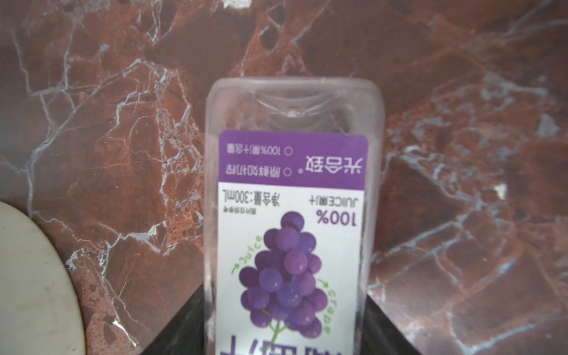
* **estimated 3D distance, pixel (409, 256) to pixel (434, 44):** 96 millimetres
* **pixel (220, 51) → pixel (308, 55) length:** 54 millimetres
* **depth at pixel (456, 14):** 89 millimetres
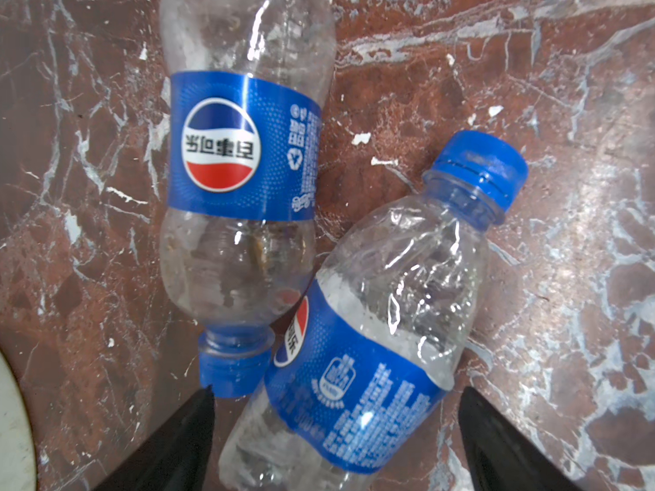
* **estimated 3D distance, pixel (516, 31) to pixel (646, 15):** 40 millimetres
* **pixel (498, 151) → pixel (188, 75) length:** 102 millimetres
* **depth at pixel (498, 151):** 93 millimetres
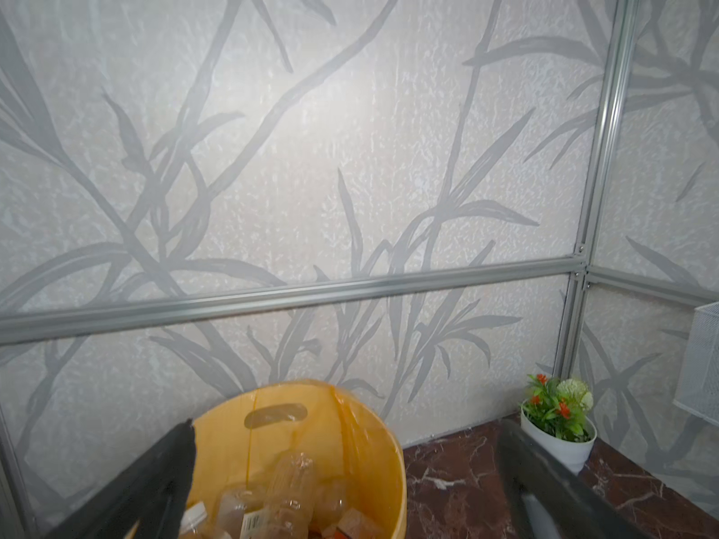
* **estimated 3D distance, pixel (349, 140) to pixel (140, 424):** 599 millimetres
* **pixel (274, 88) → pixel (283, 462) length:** 530 millimetres
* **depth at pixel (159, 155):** 441 millimetres
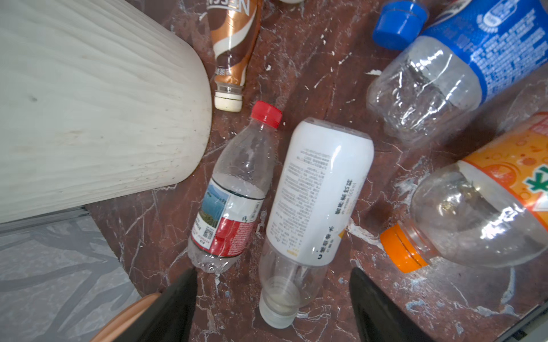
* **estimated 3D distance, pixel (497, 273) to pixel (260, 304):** 198 millimetres
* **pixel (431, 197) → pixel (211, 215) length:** 179 millimetres
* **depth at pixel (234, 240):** 198 millimetres
